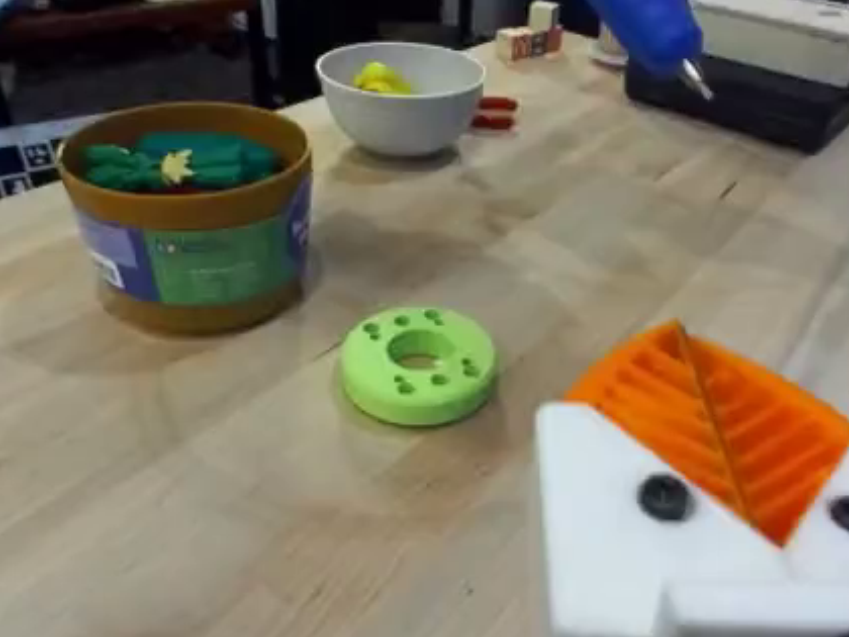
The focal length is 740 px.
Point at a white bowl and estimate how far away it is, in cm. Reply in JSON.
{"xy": [407, 126], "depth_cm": 62.1}
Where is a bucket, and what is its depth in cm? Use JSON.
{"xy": [199, 255], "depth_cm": 40.4}
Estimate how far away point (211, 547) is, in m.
0.328
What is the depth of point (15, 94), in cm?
293.6
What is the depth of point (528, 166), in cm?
68.2
